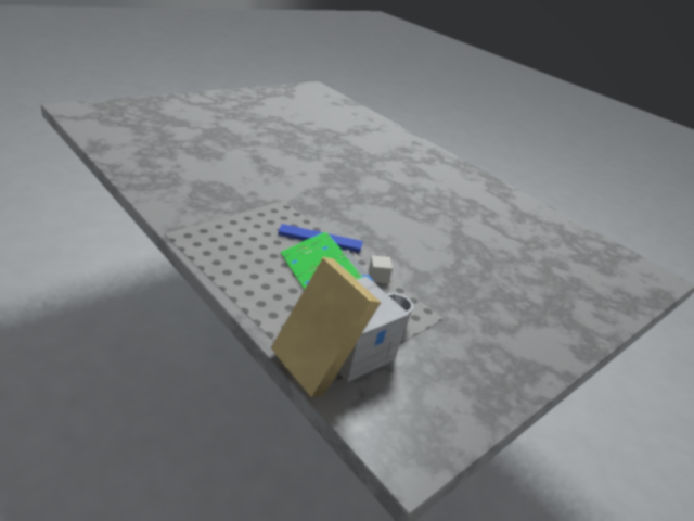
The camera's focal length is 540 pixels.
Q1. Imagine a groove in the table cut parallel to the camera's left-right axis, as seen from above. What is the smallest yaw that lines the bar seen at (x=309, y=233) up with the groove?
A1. Around 8 deg.

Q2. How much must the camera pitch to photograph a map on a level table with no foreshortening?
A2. Around 56 deg.

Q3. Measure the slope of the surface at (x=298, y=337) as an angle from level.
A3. Around 63 deg.

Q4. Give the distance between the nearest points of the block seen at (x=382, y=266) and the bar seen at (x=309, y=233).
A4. Around 1.9 inches.

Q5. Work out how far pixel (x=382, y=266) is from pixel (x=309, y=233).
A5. Around 6.0 inches.

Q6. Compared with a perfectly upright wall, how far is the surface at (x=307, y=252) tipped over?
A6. Around 70 deg.

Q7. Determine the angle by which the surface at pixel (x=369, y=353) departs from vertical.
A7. Around 0 deg.

